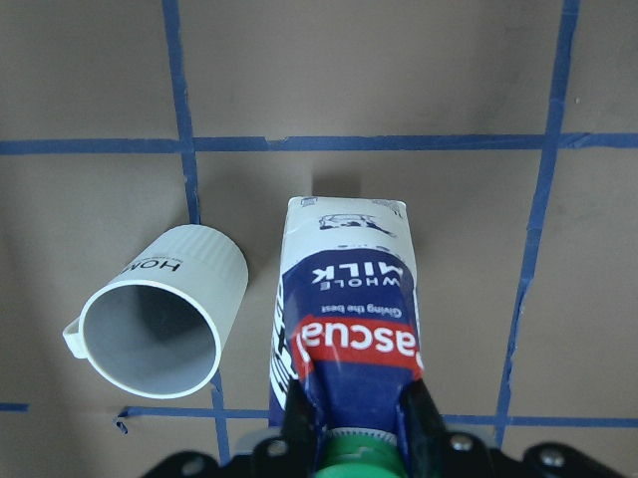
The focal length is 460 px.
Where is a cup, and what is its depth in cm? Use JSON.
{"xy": [152, 331], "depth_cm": 32.5}
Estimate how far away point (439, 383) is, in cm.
38.1
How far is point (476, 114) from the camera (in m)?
0.30
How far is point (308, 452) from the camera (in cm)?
11.9
